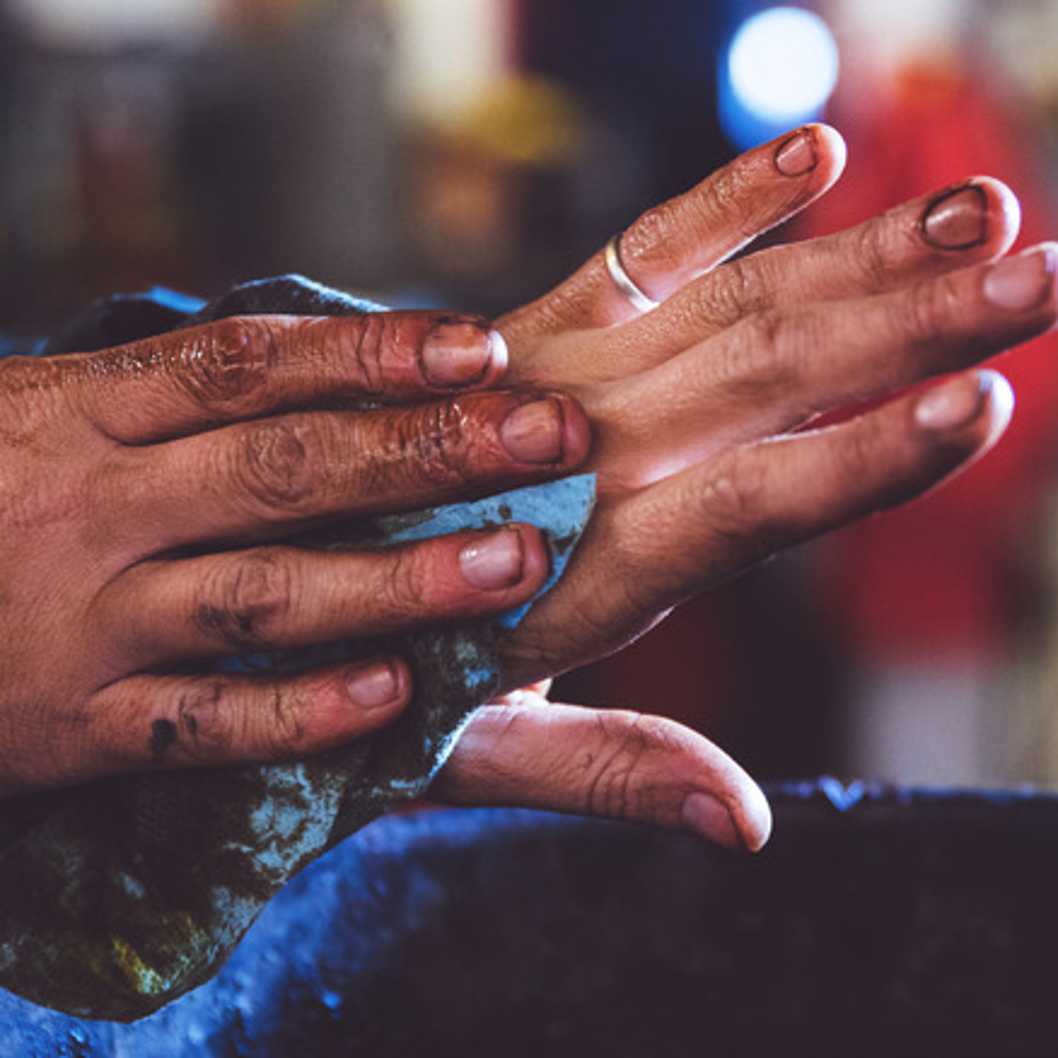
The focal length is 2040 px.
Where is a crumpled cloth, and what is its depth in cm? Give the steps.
Position in the image: (250, 824)
Opposite edges: (47, 1006), (576, 477)
Span in the image = √((576 − 47)² + (1006 − 477)²) = 748 px
Real span ≈ 14.0 cm
Depth = focal length × real span / span in the image = 2040 × 14.0 / 748 = 38.2 cm
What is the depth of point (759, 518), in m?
0.364
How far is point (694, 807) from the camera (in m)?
0.396
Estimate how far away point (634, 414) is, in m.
0.399
